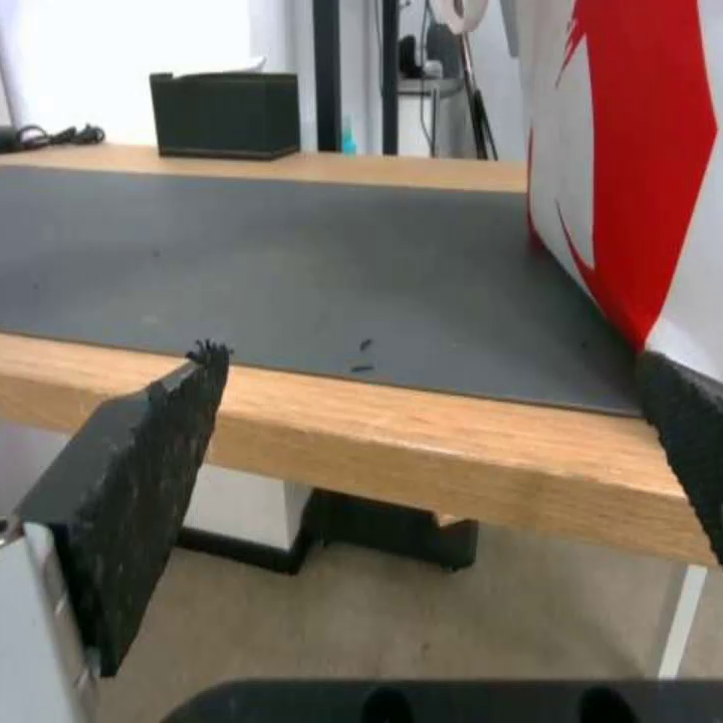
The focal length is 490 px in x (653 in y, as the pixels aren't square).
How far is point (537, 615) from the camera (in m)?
1.14
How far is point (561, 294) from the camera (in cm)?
33.1
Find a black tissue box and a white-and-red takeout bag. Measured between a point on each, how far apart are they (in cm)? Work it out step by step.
Black tissue box: at (209, 113), depth ≈ 75.3 cm
White-and-red takeout bag: at (701, 129), depth ≈ 17.3 cm
Offset in the image plane ≈ 45.8 cm
Depth offset = 75.3 - 17.3 = 58.0 cm
Straight-line distance = √(offset in the image plane² + depth offset²) = √(45.8² + 58.0²) = 73.9 cm
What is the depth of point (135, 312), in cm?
31.7
